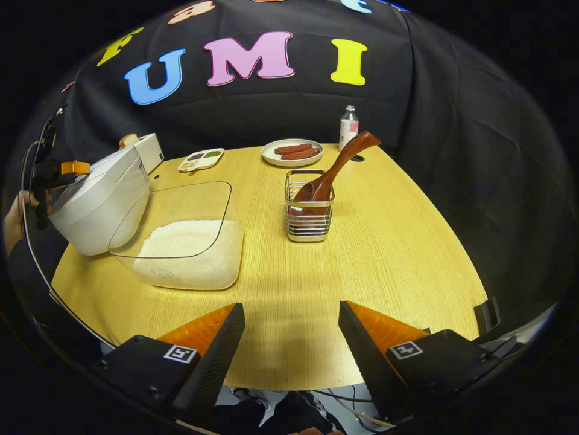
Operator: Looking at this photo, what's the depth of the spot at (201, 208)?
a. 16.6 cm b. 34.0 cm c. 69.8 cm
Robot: b.
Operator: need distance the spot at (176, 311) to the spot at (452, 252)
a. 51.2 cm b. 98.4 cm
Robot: a.
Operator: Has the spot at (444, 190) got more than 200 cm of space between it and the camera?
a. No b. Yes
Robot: a.
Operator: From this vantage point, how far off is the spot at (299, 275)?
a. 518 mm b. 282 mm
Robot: b.
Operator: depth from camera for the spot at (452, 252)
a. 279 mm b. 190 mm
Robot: a.
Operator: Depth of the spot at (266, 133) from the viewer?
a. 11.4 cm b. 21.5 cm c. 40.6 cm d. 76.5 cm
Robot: d.
